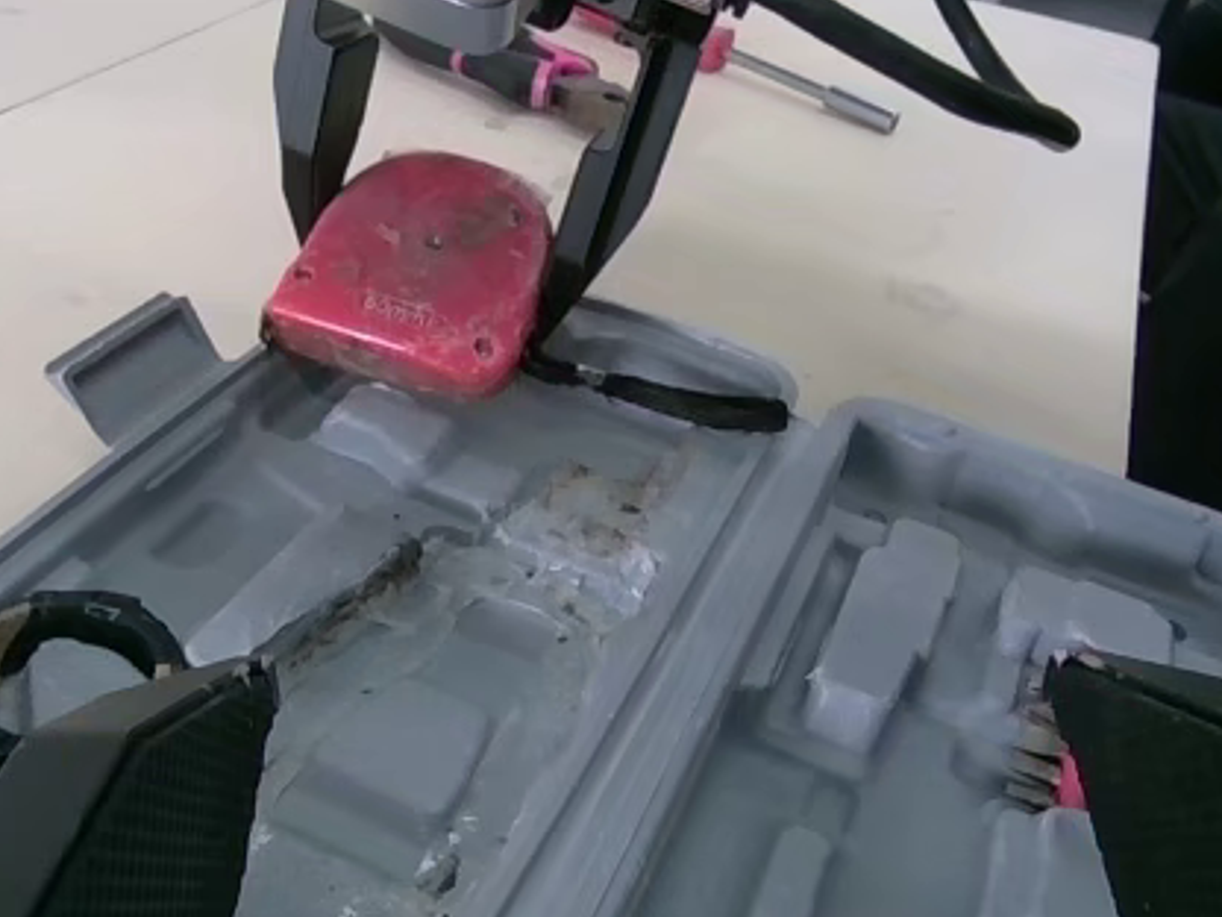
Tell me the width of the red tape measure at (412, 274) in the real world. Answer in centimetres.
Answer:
Just about 5.5 centimetres.
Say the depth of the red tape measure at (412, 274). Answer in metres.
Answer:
0.264 metres or so.
